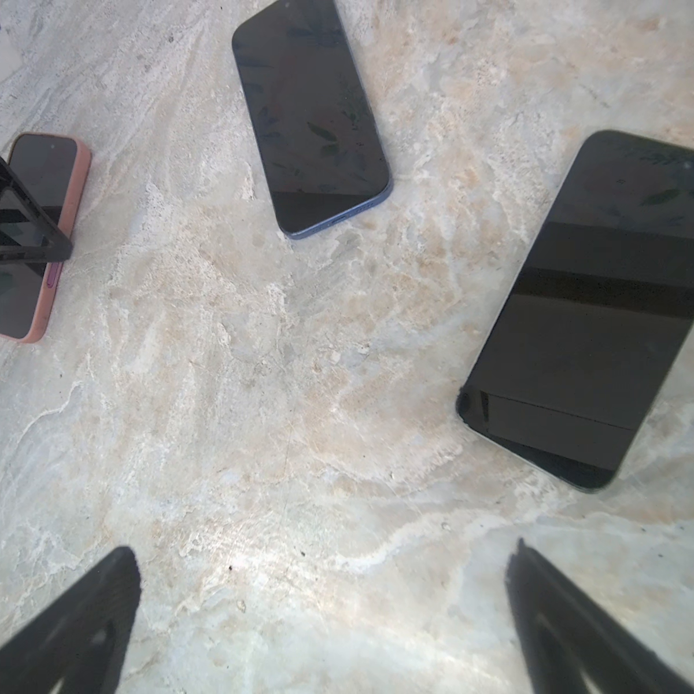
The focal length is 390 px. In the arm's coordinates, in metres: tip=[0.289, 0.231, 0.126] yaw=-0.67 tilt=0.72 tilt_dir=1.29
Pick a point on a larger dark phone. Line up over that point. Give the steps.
Larger dark phone: pixel (609, 307)
Going straight down, the gripper lands at: (389, 493)
Error right in the picture ≈ 0.103 m
Error up in the picture ≈ 0.079 m
Picture right, in the arm's axes = (cos(yaw), sin(yaw)) = (cos(-0.67), sin(-0.67)) = (0.784, -0.621)
Picture up, in the arm's axes = (-sin(yaw), cos(yaw)) = (0.621, 0.784)
Move = error right * picture right + error up * picture up = 0.103 * (0.784, -0.621) + 0.079 * (0.621, 0.784) = (0.130, -0.002) m
New position = tip + move = (0.289, 0.231) + (0.130, -0.002) = (0.419, 0.229) m
Length of the move = sqrt(0.130^2 + (-0.002)^2) = 0.130 m
Already lined up (within 0.02 m)? 0.130 >= 0.02, so no
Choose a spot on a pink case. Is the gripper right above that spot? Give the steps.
Pink case: pixel (75, 181)
Going straight down, the gripper lands at: (389, 493)
Error right in the picture ≈ -0.223 m
Error up in the picture ≈ 0.202 m
Picture right, in the arm's axes = (cos(yaw), sin(yaw)) = (cos(-0.67), sin(-0.67)) = (0.784, -0.621)
Picture up, in the arm's axes = (-sin(yaw), cos(yaw)) = (0.621, 0.784)
Move = error right * picture right + error up * picture up = -0.223 * (0.784, -0.621) + 0.202 * (0.621, 0.784) = (-0.049, 0.297) m
New position = tip + move = (0.289, 0.231) + (-0.049, 0.297) = (0.240, 0.528) m
Length of the move = sqrt((-0.049)^2 + 0.297^2) = 0.301 m
Lined up (within 0.02 m)? 0.301 >= 0.02, so no
